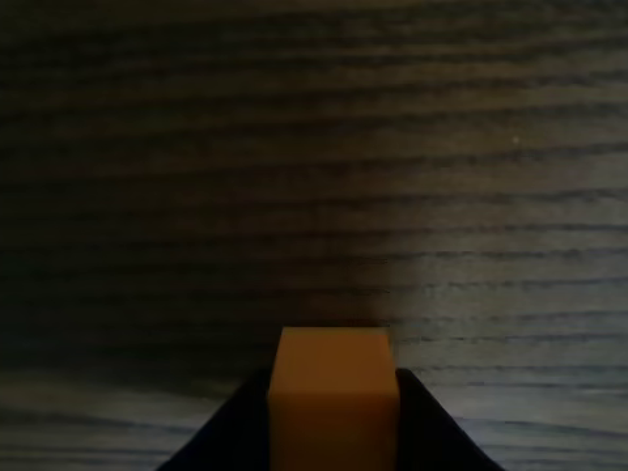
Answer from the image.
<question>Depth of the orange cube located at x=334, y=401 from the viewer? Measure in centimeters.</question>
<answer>8.0 cm</answer>
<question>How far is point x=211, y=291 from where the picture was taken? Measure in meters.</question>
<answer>0.105 m</answer>
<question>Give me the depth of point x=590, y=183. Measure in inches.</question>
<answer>3.9 in</answer>
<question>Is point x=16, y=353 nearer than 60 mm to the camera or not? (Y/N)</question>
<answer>N</answer>
